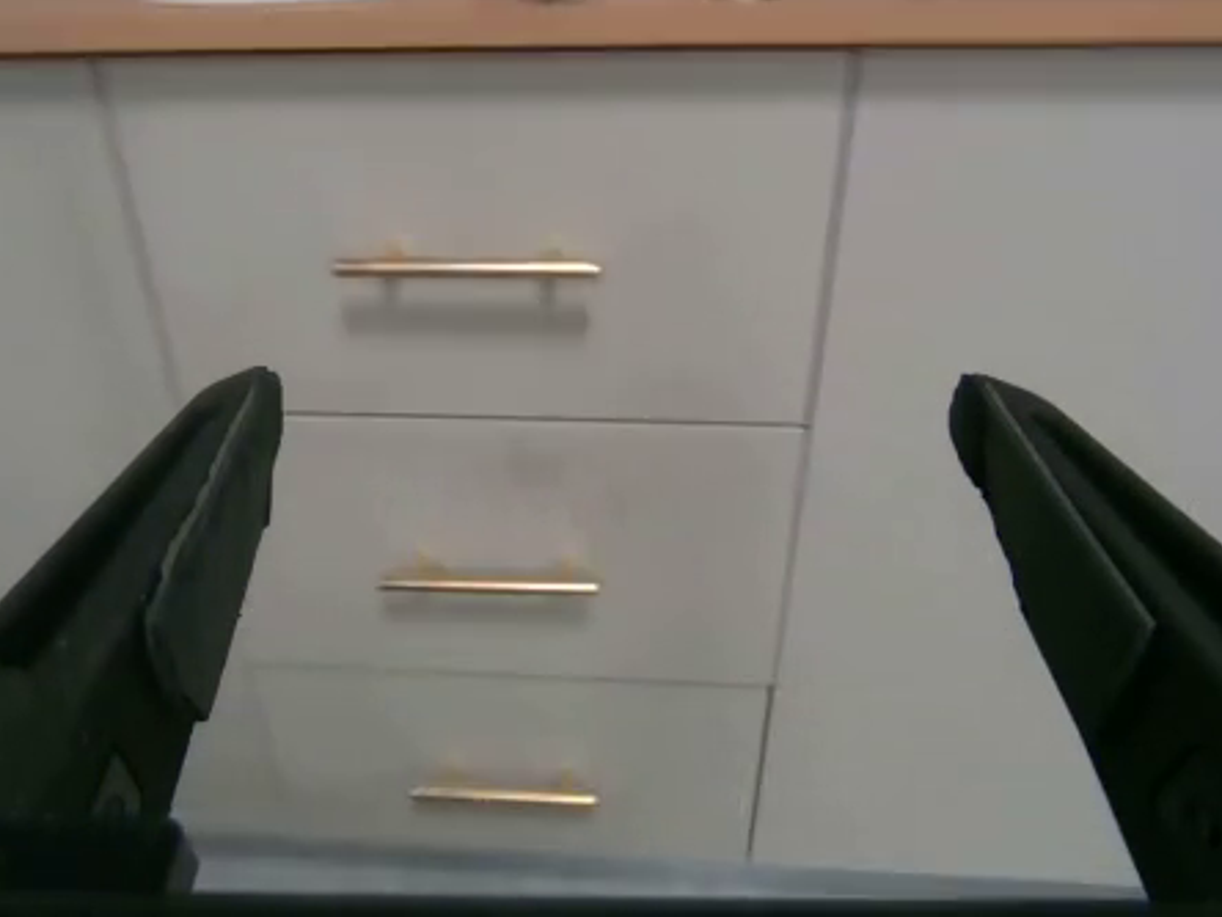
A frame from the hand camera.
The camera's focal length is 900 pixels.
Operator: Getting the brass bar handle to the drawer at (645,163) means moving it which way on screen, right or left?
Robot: right
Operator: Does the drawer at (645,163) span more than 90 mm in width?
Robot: yes
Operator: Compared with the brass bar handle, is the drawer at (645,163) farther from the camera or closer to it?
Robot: closer
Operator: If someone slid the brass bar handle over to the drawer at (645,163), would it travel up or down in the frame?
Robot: up
